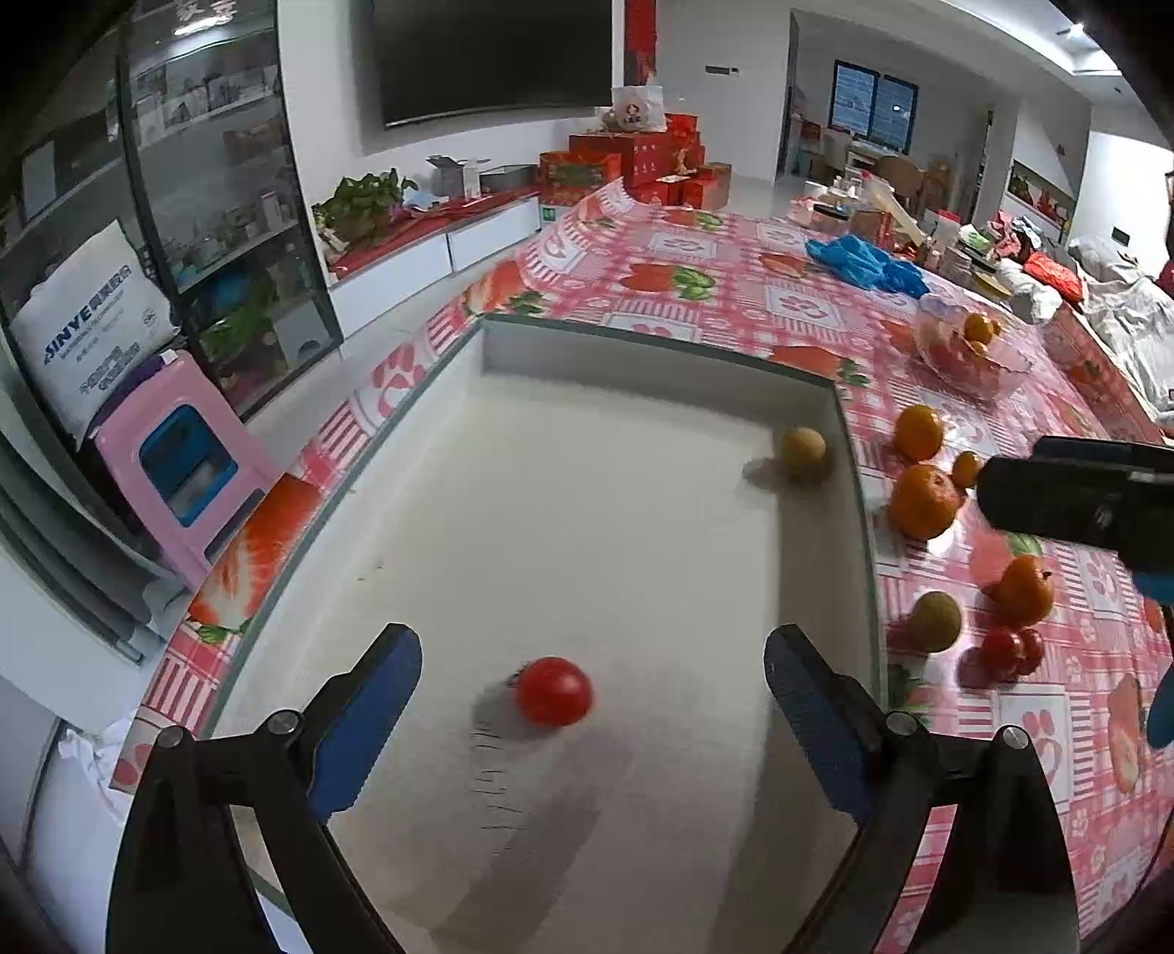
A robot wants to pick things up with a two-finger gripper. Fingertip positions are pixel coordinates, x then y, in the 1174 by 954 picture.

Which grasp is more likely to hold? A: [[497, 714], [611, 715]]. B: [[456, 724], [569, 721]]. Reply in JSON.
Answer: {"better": "A", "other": "finger_hits_object"}

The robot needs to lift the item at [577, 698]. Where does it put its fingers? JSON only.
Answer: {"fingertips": [[489, 713], [622, 684]]}

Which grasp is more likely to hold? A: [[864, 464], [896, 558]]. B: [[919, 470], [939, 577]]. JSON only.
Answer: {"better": "B", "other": "slips"}

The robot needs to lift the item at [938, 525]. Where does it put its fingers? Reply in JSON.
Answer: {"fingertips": [[874, 507], [959, 532]]}

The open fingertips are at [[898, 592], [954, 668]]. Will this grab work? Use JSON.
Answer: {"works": true}

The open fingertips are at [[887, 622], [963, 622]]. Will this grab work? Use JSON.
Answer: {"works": true}

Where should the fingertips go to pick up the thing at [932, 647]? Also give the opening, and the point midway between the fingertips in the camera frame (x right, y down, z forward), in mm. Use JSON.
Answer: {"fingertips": [[901, 584], [955, 671]], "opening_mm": 49, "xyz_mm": [148, 55, 152]}

